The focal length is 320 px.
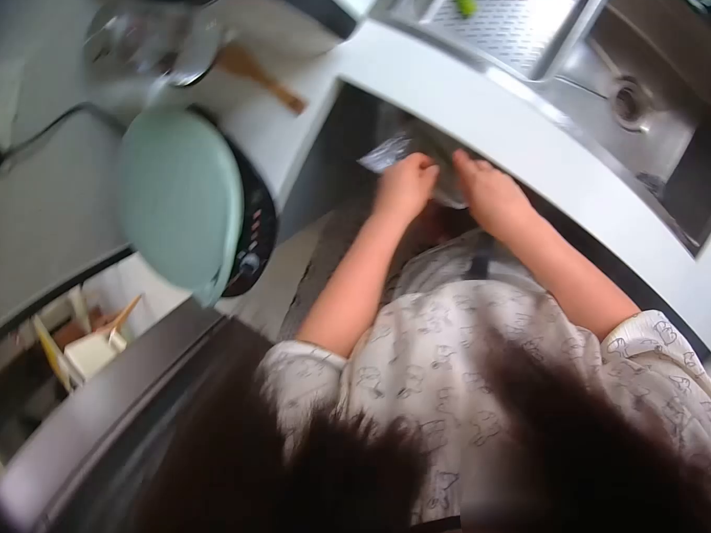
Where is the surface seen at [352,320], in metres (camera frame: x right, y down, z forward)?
(-0.004, 0.063, 0.373)

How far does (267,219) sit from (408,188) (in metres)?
0.21

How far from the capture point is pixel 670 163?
0.43 meters

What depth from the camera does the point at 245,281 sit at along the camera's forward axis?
0.52 metres

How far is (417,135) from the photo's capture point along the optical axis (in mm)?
473

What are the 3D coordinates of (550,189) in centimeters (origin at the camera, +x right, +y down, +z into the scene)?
(27.0, -10.8, 38.3)

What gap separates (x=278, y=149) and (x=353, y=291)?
24.9cm

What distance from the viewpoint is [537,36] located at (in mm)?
371

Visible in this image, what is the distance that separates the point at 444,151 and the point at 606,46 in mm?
458

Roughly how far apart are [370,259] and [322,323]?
0.306ft

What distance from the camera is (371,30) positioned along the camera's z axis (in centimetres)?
37.1

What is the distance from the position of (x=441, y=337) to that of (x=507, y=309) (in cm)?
8.8

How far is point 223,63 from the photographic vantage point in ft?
1.43

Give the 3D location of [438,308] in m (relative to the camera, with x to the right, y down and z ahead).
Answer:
(0.085, 0.044, 0.321)

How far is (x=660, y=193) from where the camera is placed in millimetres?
417

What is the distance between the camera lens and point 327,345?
1.175ft

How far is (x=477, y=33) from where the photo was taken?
405 mm
